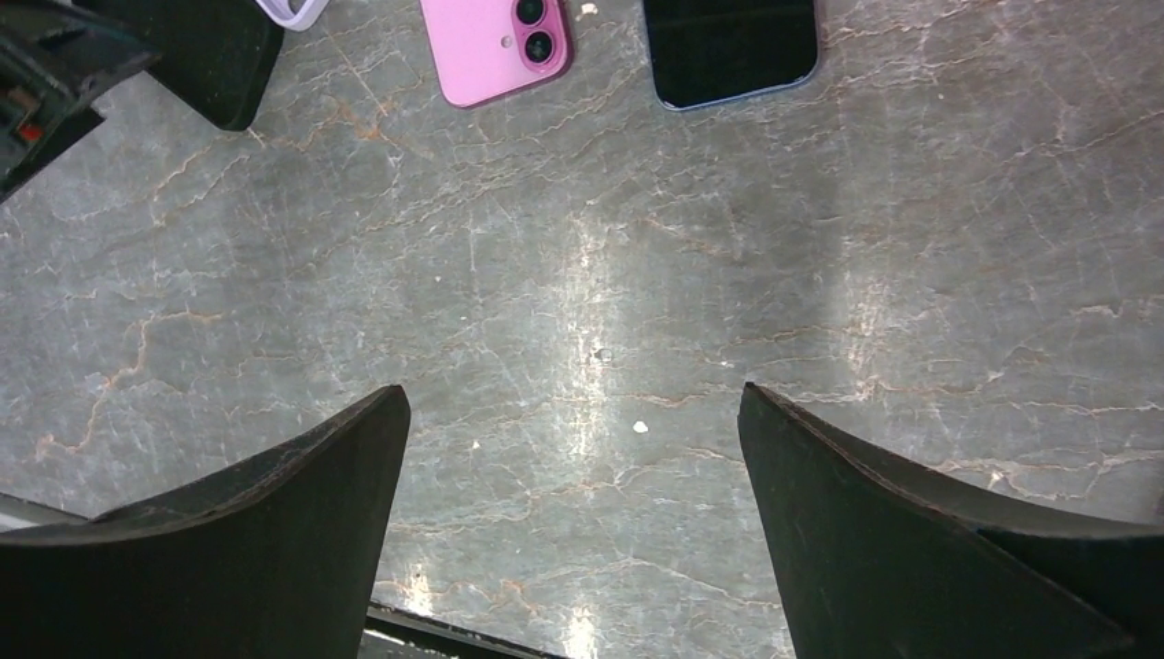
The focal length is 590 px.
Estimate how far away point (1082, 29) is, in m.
0.22
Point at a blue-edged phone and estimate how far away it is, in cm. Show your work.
Position in the image: (733, 47)
Edge pixels: (651, 54), (818, 54)
Size in pixels = 818 - 651 = 167 px
Physical size: about 7.0 cm
Distance = focal length * physical size / size in pixels = 590 * 7.0 / 167 = 24.7 cm
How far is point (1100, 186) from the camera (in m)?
0.22
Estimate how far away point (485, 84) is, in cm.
29.2
